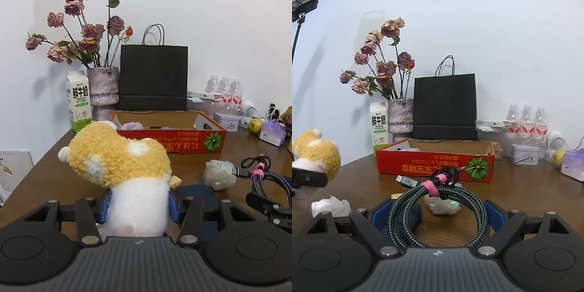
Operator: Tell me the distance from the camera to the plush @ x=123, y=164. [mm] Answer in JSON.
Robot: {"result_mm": 136}
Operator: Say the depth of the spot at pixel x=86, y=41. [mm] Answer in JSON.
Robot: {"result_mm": 435}
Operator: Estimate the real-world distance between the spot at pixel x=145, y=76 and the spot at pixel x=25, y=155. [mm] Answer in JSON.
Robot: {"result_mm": 801}
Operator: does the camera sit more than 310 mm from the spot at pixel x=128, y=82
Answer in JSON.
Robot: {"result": true}
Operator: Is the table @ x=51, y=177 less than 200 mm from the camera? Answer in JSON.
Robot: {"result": false}
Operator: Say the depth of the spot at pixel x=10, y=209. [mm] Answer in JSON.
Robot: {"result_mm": 227}
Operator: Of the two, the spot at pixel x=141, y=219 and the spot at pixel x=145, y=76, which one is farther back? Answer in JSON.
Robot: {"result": "spot at pixel x=145, y=76"}
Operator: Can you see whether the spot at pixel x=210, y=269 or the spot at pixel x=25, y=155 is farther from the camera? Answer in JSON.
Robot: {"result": "spot at pixel x=25, y=155"}
